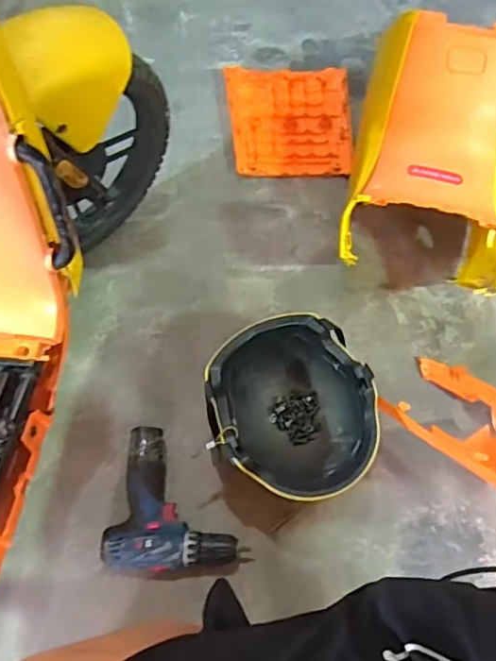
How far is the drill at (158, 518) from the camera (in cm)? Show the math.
Endpoints: (153, 426), (153, 575)
Physical span ≈ 21.5 cm
Apparent span = 575 - 426 = 149 px
Focal length ≈ 570 px
Distance from the camera = focal length · physical span / apparent span = 570 · 21.5 / 149 = 82.2 cm
